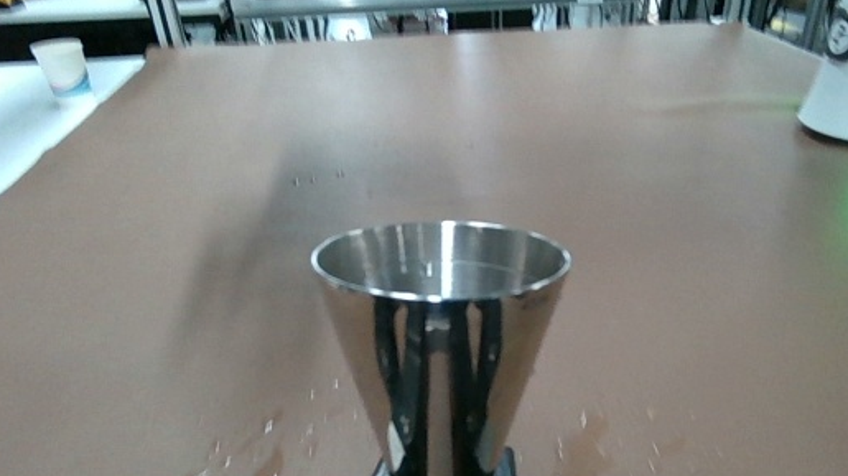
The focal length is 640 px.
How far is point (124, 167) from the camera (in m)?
0.748
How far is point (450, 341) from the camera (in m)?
0.098
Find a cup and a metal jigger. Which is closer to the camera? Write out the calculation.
Cup: at (60, 55), depth: about 94.7 cm
Metal jigger: at (440, 307), depth: about 9.5 cm
Depths: 9.5 < 94.7
Closer to the camera: metal jigger
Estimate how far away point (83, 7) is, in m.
1.715
